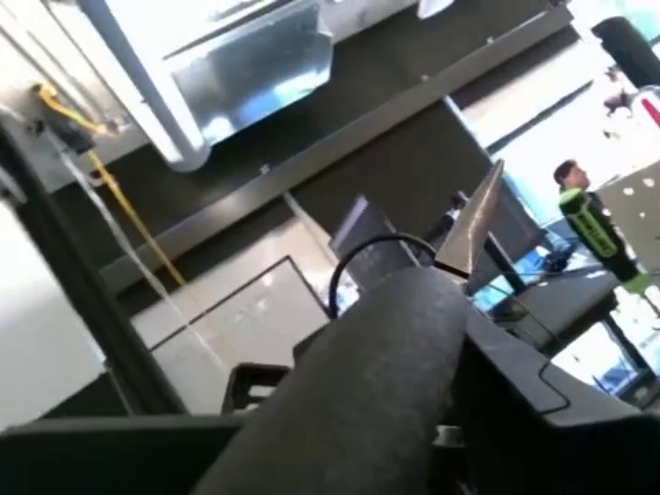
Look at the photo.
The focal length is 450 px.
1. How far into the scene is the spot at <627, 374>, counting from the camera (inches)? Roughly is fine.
It's roughly 86 inches from the lens.
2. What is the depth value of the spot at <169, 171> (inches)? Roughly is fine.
127 inches from the camera.
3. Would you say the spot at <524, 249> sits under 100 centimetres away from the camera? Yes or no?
No.
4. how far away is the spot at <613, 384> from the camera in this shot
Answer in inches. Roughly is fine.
88 inches, roughly.
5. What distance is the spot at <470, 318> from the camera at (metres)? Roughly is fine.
Roughly 0.09 metres from the viewpoint.
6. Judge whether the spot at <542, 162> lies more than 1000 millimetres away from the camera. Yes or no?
Yes.
